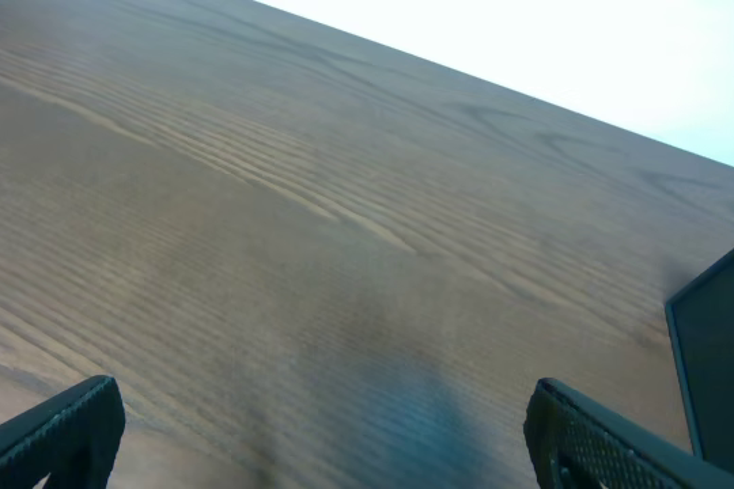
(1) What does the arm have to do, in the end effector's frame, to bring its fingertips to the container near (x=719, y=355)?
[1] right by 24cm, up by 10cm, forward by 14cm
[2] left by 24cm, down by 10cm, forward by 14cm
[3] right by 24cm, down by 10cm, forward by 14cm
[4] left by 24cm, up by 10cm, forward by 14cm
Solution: 3
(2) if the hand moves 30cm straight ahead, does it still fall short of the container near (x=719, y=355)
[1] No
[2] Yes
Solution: 1
